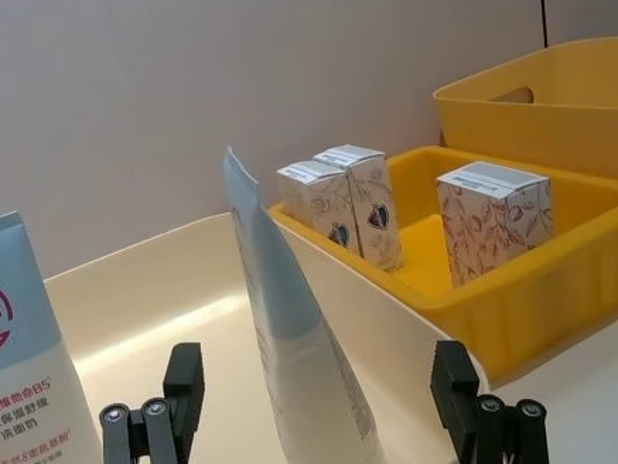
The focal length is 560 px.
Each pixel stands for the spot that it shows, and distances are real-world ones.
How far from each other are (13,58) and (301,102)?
0.229 meters

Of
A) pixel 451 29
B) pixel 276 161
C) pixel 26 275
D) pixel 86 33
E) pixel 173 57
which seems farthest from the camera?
pixel 451 29

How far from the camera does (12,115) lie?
1.345ft

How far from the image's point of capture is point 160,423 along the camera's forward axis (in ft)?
0.494

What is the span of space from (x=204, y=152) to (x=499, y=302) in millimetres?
279

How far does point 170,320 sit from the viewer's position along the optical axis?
0.482 m

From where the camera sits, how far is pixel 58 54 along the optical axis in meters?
0.412

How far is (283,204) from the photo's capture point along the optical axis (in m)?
0.483

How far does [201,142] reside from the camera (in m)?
0.472

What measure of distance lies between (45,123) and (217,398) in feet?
0.797

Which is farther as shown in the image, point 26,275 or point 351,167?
point 351,167

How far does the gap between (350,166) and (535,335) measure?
18.4 centimetres

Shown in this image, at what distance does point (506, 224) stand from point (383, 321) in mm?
89

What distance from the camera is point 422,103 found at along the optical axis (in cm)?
54.7

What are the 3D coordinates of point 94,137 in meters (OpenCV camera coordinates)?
(-0.169, -0.074, 0.437)

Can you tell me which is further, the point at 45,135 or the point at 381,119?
the point at 381,119

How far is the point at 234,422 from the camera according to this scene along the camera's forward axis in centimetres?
35.4

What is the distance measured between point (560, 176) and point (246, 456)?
0.288m

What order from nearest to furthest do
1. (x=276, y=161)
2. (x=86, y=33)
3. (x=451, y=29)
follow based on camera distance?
(x=86, y=33) → (x=276, y=161) → (x=451, y=29)

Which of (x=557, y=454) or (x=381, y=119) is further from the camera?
(x=381, y=119)

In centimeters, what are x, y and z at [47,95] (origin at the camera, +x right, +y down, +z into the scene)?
(-19.6, -10.2, 41.6)

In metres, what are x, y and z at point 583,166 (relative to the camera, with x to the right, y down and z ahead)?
(0.192, -0.046, 0.393)

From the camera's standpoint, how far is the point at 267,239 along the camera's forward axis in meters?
0.191
